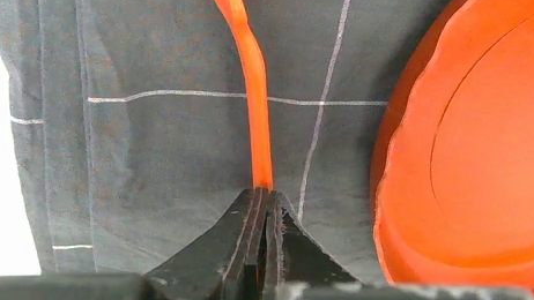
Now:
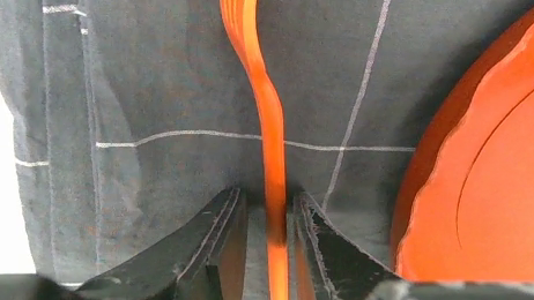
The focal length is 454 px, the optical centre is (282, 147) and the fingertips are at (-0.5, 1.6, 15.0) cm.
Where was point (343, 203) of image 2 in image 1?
[326, 159]
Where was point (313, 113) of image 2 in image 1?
[294, 68]
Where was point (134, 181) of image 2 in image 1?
[125, 139]
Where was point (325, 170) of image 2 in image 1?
[307, 125]
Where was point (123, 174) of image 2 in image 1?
[114, 132]
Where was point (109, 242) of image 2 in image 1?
[101, 203]
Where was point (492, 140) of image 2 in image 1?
[458, 95]
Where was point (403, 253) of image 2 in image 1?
[381, 208]
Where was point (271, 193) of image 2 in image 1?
[256, 152]
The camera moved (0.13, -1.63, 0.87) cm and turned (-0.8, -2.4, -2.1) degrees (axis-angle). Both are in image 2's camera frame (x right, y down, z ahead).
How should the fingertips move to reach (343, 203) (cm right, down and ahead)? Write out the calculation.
Same point in image 1: (326, 159)
Lens distortion: small
With the camera's turn undone = (326, 159) rotated by (0.8, 2.4, 2.1) degrees = (345, 155)
Shift in y = 155 − 203 = -48 px
Pixels from centre = 155 − 147 = 8 px
Depth = (focal length × move down − pixels from centre × move ahead) / shift = (454 × (-1.63) − 8 × 0.87) / (-48) = (-740.02 − 6.96) / (-48) = -746.98 / (-48) = 15.6 cm
Right of the camera = (x − centre x) × depth / focal length = (343 − 282) × 15.6 / 454 = 2.1 cm
Down from the camera = (y − centre y) × depth / focal length = (203 − 147) × 15.6 / 454 = 1.9 cm
From the fingertips = (right, down, depth) − fingertips = (2.1, 1.9, 15.6) − (-0.5, 1.6, 15.0) = (2.6, 0.3, 0.6) cm
Between the fingers? maybe
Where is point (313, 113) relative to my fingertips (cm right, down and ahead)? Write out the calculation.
Same point in image 1: (294, 68)
Lens distortion: small
With the camera's turn undone = (294, 68) rotated by (0.8, 2.4, 2.1) degrees = (316, 62)
Shift in y = 62 − 113 = -51 px
Pixels from centre = 62 − 147 = -85 px
Depth = (focal length × move down − pixels from centre × move ahead) / shift = (454 × (-1.63) − (-85) × 0.87) / (-51) = (-740.02 − (-73.95)) / (-51) = -666.07 / (-51) = 13.1 cm
Right of the camera = (x − centre x) × depth / focal length = (313 − 282) × 13.1 / 454 = 0.9 cm
Down from the camera = (y − centre y) × depth / focal length = (113 − 147) × 13.1 / 454 = -1.0 cm
From the fingertips = (right, down, depth) − fingertips = (0.9, -1.0, 13.1) − (-0.5, 1.6, 15.0) = (1.4, -2.6, -1.9) cm
Between the fingers? no
